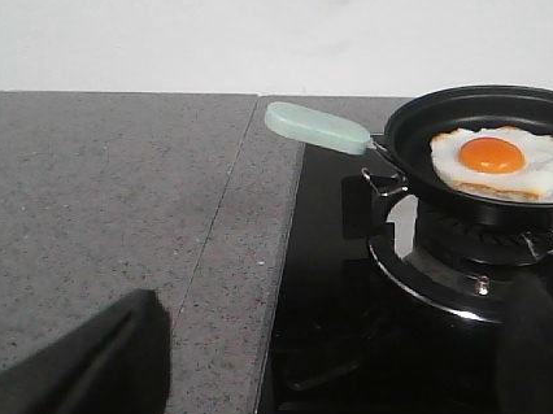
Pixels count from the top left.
Query: Give me the depth of the pale green handle @ (x=301, y=123). Report lengths in cm.
Result: ~36.6 cm
Query: Measure longest side of the pale green handle @ (x=301, y=123). Report lengths in cm.
Result: ~6.4 cm
Query: What's the depth to the egg @ (x=509, y=162)? Report lengths in cm.
Result: ~41.0 cm
